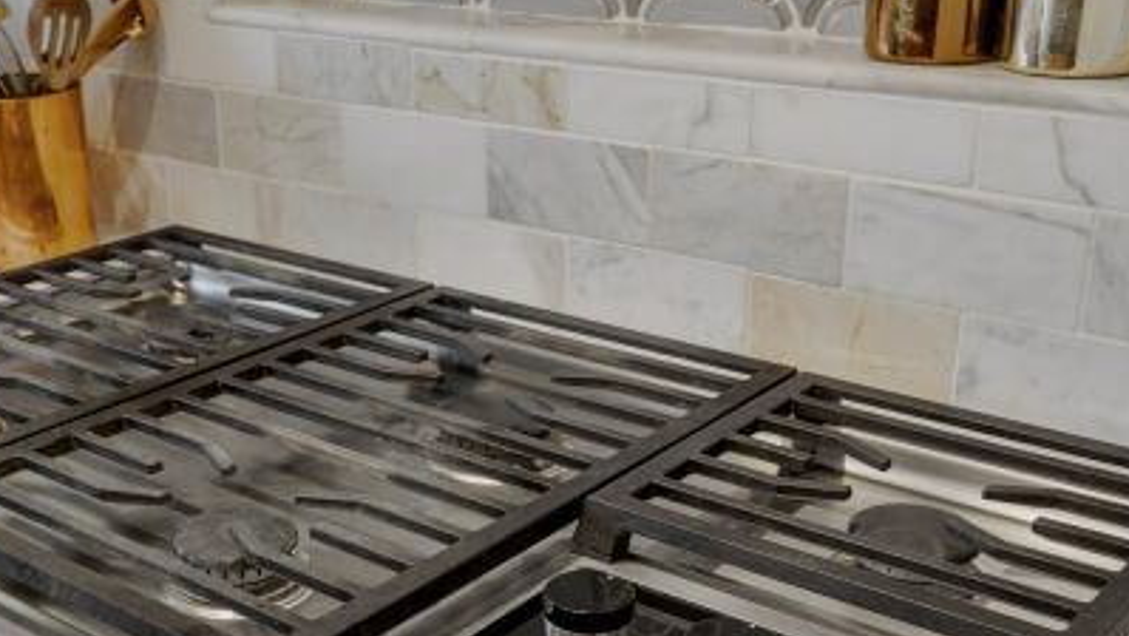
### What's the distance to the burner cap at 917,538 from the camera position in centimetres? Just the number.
126

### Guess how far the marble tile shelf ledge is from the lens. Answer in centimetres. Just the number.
143

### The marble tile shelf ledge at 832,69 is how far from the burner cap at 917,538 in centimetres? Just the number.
33

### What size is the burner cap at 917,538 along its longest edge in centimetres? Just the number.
8

